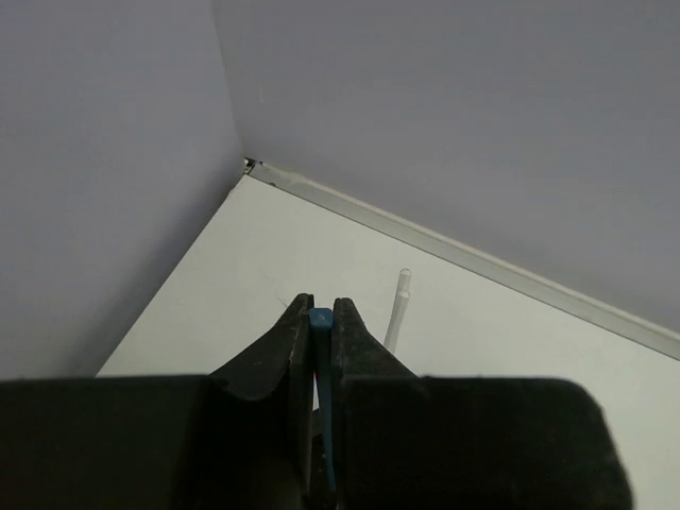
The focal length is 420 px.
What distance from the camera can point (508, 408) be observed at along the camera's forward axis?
0.106 ft

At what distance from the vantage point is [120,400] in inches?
1.30

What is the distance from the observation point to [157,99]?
1.218 feet

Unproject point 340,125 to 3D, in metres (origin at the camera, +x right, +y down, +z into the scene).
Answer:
(-0.003, -0.146, 0.448)

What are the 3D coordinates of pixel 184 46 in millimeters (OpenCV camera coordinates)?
(-145, -196, 375)

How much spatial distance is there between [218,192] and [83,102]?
0.767ft

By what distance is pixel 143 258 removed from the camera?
0.450m

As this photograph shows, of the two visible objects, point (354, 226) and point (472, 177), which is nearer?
point (472, 177)

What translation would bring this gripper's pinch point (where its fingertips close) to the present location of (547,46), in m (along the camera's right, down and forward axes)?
(0.152, -0.170, 0.144)

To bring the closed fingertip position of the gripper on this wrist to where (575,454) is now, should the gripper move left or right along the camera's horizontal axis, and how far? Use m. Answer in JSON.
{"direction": "right", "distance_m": 0.023}

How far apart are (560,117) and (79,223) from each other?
0.408 m

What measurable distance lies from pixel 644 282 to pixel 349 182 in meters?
0.348

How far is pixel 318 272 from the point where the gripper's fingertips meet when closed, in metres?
0.325

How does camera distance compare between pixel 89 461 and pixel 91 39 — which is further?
pixel 91 39

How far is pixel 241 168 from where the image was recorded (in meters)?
0.567

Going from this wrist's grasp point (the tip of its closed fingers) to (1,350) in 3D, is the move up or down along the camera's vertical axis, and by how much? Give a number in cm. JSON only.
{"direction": "down", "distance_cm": 5.4}

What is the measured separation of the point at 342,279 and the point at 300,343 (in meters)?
0.371

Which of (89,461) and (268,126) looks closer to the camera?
(89,461)

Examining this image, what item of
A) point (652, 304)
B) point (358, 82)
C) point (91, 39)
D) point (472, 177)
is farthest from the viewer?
point (652, 304)

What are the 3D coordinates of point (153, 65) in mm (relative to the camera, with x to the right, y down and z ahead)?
(-162, -167, 351)

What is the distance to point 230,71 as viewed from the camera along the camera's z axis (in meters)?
0.446

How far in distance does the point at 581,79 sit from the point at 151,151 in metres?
0.370

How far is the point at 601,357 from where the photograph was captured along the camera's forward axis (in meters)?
0.452

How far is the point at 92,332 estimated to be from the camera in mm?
417

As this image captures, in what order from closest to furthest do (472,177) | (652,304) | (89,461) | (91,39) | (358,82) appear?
(89,461) → (91,39) → (358,82) → (472,177) → (652,304)

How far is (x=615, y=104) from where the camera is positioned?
0.307 meters

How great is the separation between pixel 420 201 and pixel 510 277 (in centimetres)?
14.2
